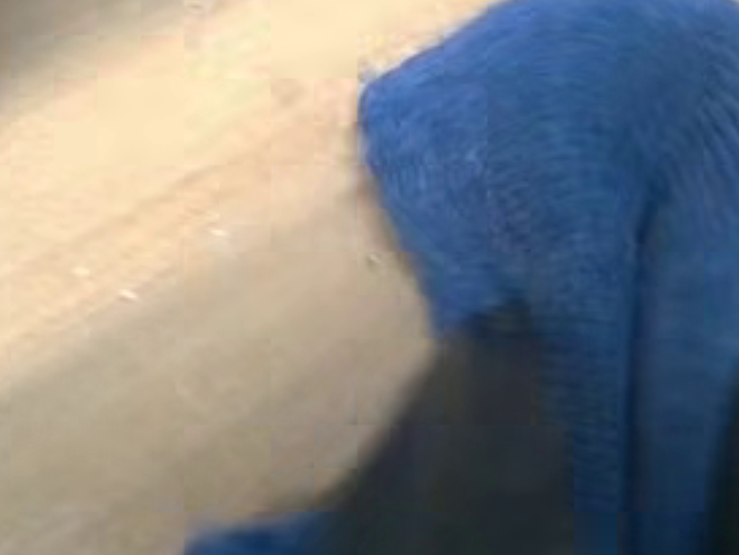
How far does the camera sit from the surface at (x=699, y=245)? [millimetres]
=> 87 millimeters
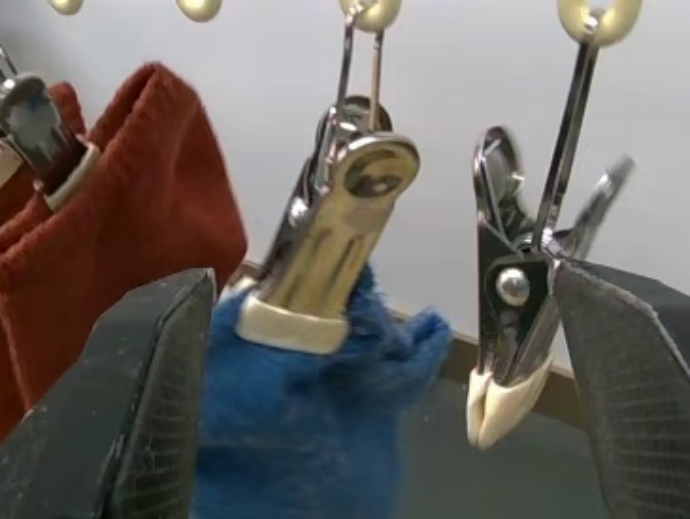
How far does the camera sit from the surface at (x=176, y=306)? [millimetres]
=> 84 millimeters
